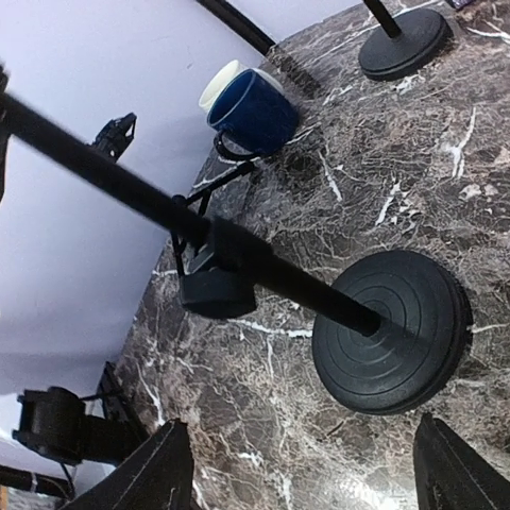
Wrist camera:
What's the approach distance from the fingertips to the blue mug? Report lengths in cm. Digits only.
36.2
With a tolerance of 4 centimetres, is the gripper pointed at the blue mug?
no
